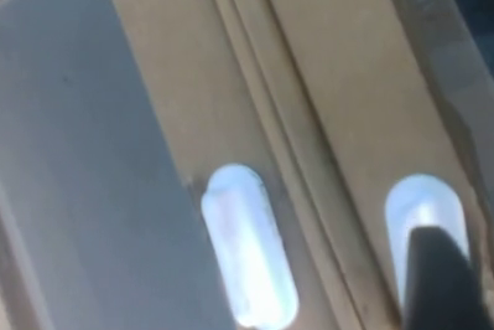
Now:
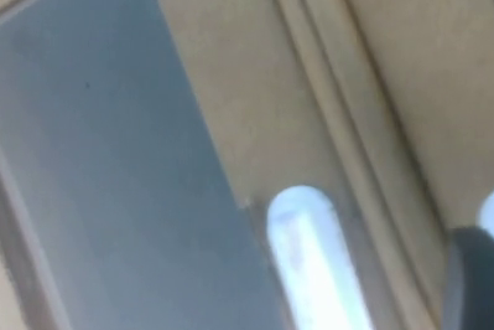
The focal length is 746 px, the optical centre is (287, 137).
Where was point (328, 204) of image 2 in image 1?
[258, 180]
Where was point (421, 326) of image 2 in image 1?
[337, 291]
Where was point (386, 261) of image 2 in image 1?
[307, 232]
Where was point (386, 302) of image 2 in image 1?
[308, 269]
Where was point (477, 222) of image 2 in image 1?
[385, 197]
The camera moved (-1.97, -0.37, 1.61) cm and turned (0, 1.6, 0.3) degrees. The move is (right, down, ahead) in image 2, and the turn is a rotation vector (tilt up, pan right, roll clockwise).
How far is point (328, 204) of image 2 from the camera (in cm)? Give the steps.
Match in image 1: (258, 180)
Lens distortion: small
With the camera's turn undone = (258, 180) rotated by (0, -1.6, -0.3) degrees = (237, 180)
Parallax in x = 237 - 328 = -91 px
Pixels from centre = 237 - 287 = -50 px
Depth = (focal length * move right - pixels from centre * move ahead) / parallax = (746 * (-1.97) - (-50) * 1.61) / (-91) = (-1469.62 - (-80.5)) / (-91) = -1389.12 / (-91) = 15.3 cm
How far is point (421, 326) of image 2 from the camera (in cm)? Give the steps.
Match in image 1: (337, 291)
Lens distortion: small
With the camera's turn undone = (337, 291) rotated by (0, -1.6, -0.3) degrees = (317, 291)
Parallax in x = 317 - 421 = -104 px
Pixels from centre = 317 - 287 = 30 px
Depth = (focal length * move right - pixels from centre * move ahead) / parallax = (746 * (-1.97) - 30 * 1.61) / (-104) = (-1469.62 - 48.3) / (-104) = -1517.92 / (-104) = 14.6 cm
